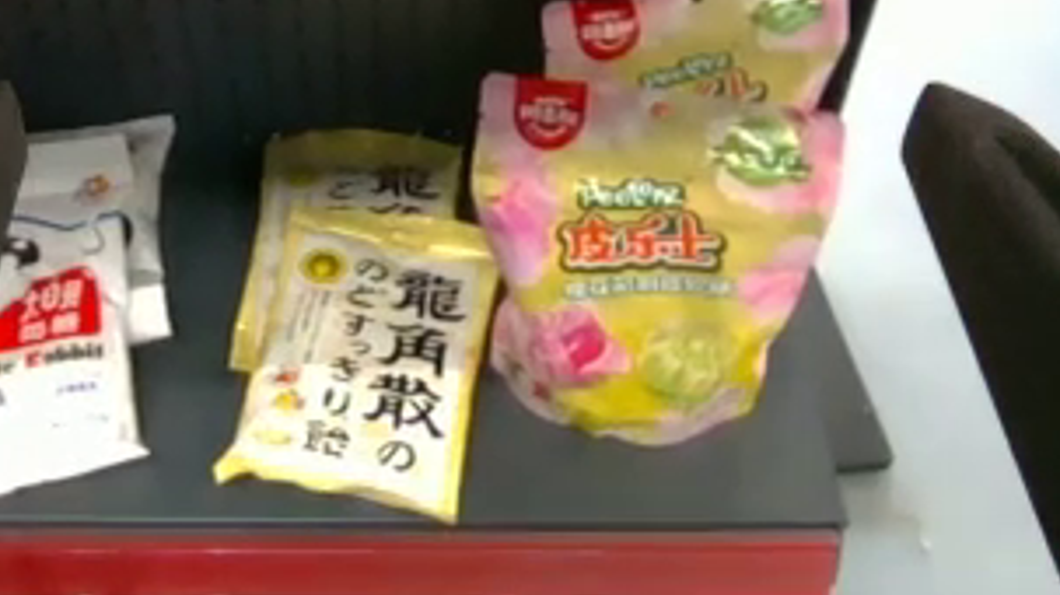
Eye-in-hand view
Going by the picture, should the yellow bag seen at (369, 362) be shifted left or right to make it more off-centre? left
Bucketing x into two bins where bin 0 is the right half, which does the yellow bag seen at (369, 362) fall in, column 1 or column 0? column 1
